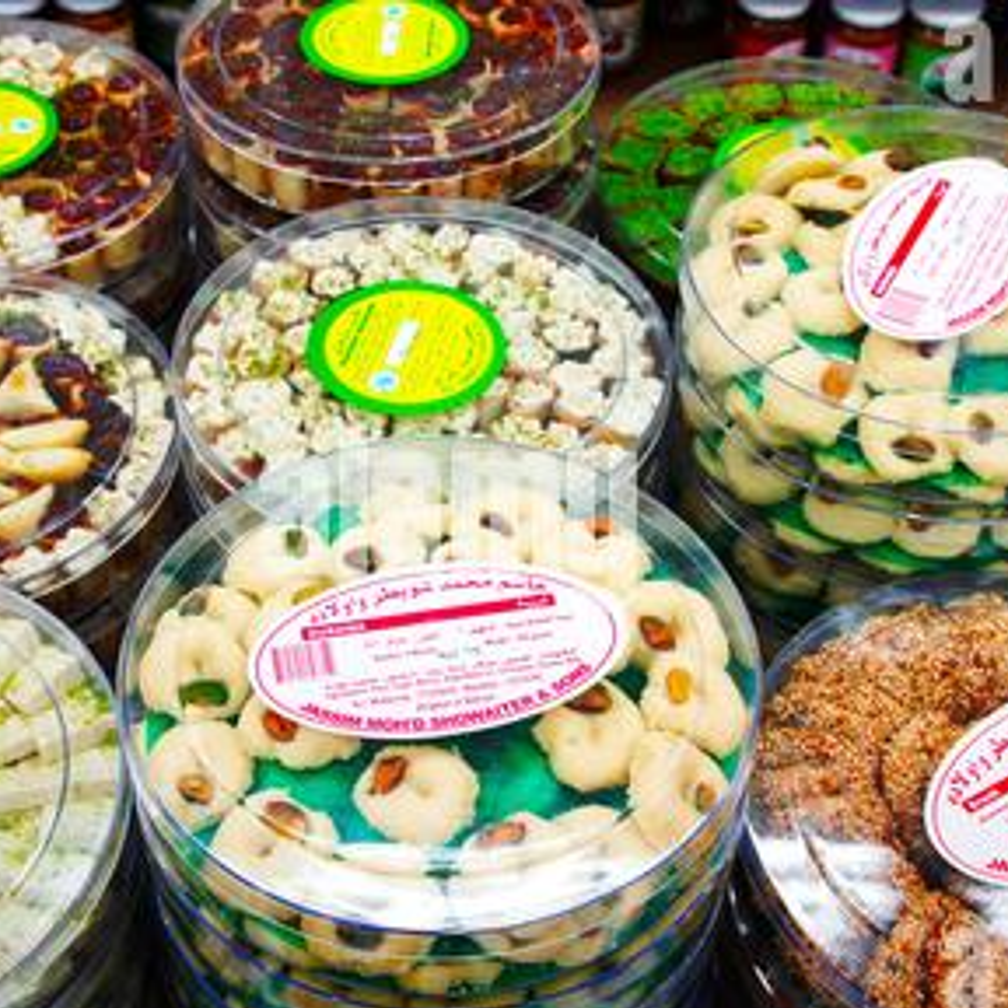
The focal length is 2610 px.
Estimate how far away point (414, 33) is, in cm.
137.9
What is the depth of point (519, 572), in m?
1.075
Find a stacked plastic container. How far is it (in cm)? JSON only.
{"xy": [414, 799], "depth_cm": 102.2}
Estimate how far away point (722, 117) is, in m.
1.459
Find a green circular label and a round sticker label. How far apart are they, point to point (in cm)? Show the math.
Green circular label: at (407, 348), depth ≈ 124.8 cm
Round sticker label: at (439, 652), depth ≈ 105.1 cm
Offset in the image plane ≈ 13.9 cm
Depth offset = 124.8 − 105.1 = 19.7 cm
Total distance = √(offset in the image plane² + depth offset²) = √(13.9² + 19.7²) = 24.1 cm
